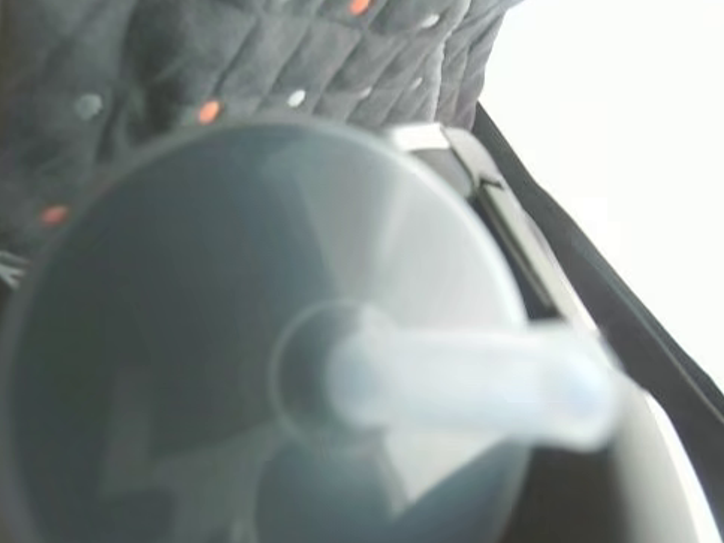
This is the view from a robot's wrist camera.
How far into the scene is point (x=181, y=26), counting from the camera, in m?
~0.116 metres
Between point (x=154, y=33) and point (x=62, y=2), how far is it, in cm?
~2.4 centimetres
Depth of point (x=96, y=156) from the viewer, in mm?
~141 millimetres
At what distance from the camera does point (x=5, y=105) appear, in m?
~0.107 metres
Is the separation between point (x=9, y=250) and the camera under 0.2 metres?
yes
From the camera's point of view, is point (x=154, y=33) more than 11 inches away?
no
